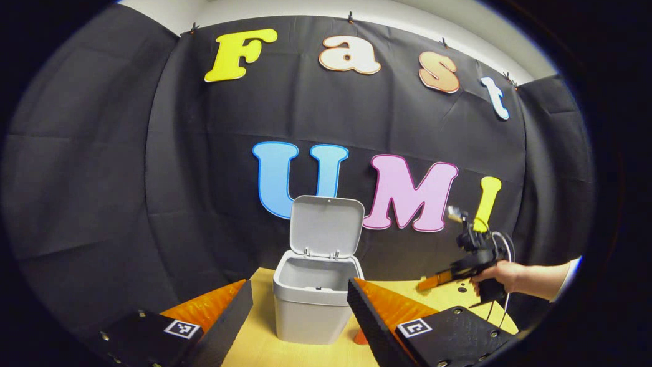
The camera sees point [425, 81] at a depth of 25 in.
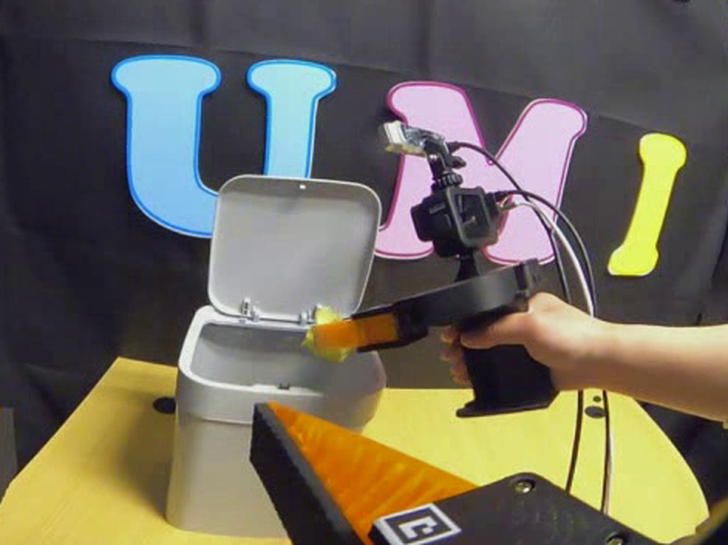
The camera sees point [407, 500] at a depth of 4 in.
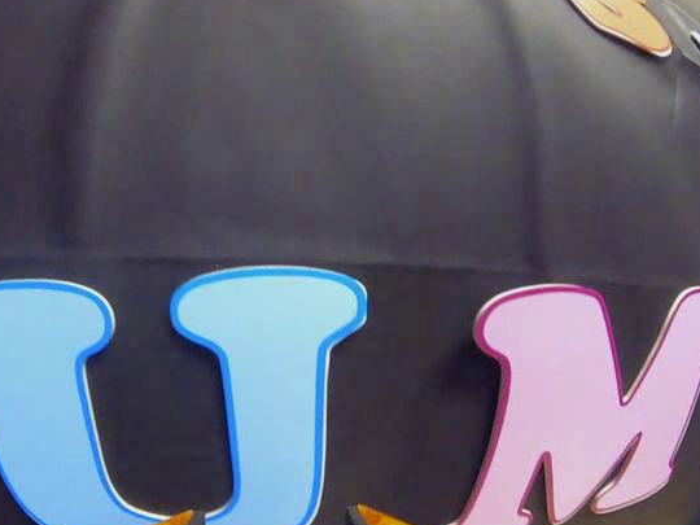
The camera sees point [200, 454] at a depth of 11 in.
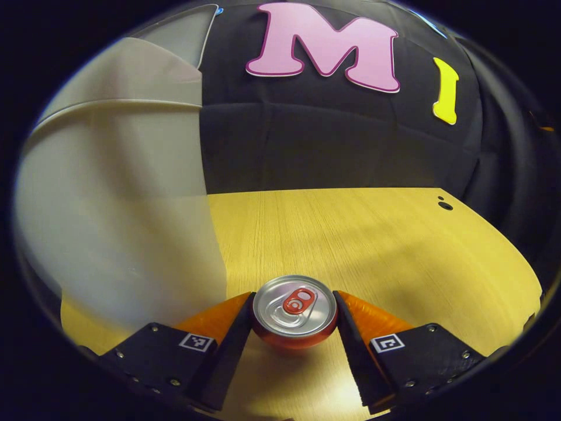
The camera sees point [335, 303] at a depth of 4 in.
